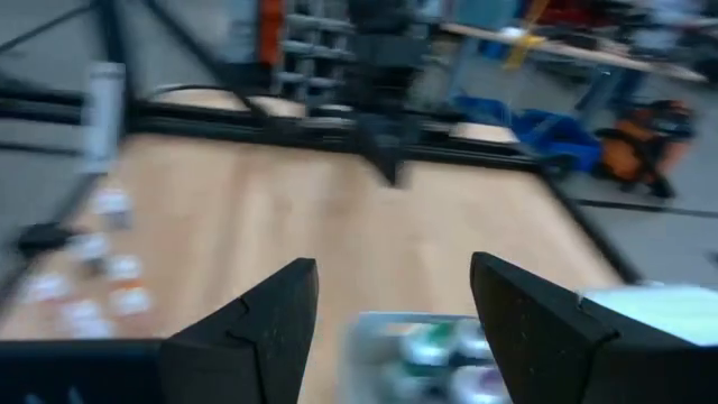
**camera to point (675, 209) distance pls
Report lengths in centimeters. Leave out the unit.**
255.8

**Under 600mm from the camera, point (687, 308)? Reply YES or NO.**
YES

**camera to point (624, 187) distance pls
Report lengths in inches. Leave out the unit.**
102.1

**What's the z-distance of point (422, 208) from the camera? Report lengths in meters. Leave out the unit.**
0.560

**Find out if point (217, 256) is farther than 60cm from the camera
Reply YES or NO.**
NO

